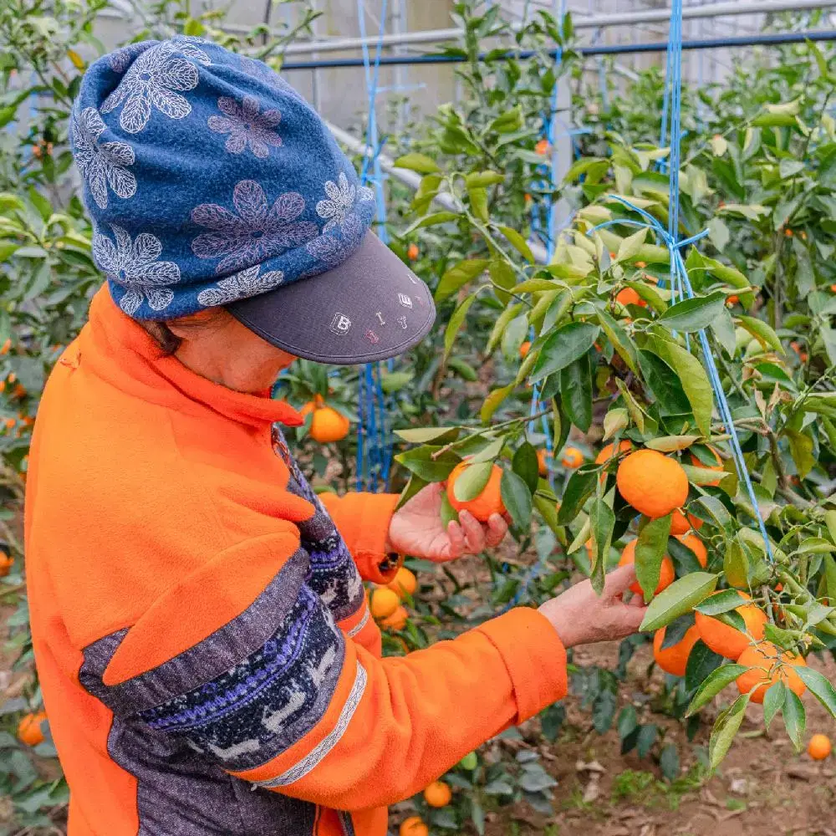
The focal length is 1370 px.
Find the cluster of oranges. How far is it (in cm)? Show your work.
Pixel: (658, 502)
Opposite edges: (623, 441), (761, 702)
Apparent size = √((761 − 623)² + (702 − 441)²) = 295 px
Physical size ≈ 24.3 cm
Depth = focal length × physical size ÷ apparent size = 1370 × 24.3 ÷ 295 = 112.9 cm
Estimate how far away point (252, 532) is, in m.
1.094
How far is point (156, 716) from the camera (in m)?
1.088
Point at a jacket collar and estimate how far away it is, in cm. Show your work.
Pixel: (165, 372)
Opposite edges: (81, 332), (298, 425)
Apparent size = √((298 − 81)² + (425 − 332)²) = 236 px
Physical size ≈ 19.5 cm
Depth = focal length × physical size ÷ apparent size = 1370 × 19.5 ÷ 236 = 113.2 cm
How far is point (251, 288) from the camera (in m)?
1.031
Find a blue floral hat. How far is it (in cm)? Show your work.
Pixel: (236, 204)
Opposite edges: (85, 76), (404, 349)
Apparent size = √((404 − 85)² + (349 − 76)²) = 420 px
Physical size ≈ 31.7 cm
Depth = focal length × physical size ÷ apparent size = 1370 × 31.7 ÷ 420 = 103.4 cm
